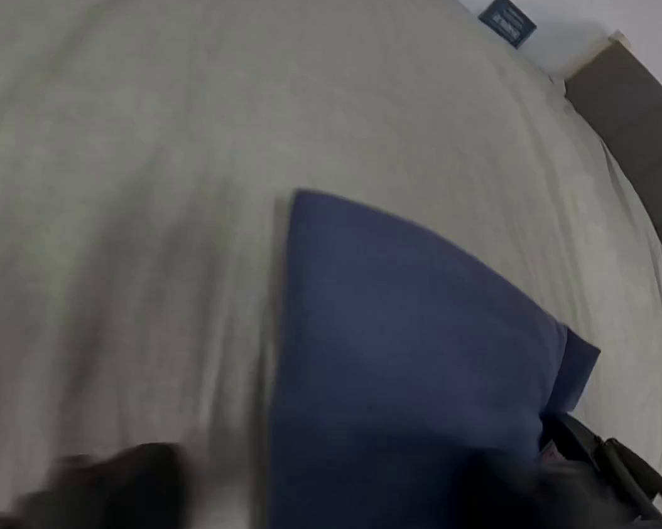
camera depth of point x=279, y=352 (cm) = 12.9
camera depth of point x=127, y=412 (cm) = 9.3
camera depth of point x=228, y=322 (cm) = 12.3
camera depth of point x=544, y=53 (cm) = 95.3
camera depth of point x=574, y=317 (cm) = 28.1
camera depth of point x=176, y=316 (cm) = 11.4
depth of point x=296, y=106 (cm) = 19.2
